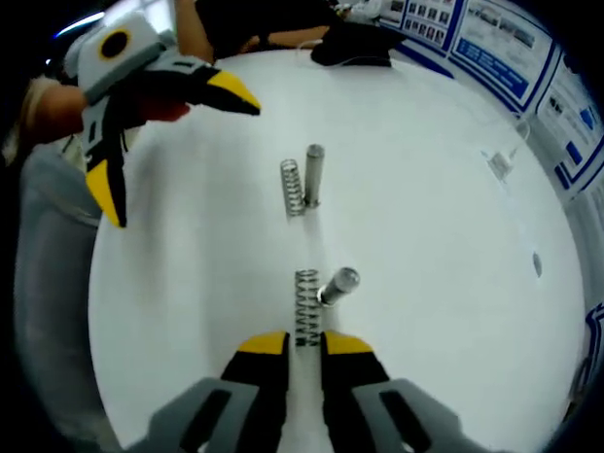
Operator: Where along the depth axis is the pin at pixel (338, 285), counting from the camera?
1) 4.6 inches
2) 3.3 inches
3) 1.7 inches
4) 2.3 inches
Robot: 2)
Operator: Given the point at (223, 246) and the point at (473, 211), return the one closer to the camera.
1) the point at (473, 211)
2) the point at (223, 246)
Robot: 2)
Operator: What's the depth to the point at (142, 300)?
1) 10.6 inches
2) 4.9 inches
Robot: 2)
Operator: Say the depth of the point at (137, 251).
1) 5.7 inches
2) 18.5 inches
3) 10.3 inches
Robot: 1)
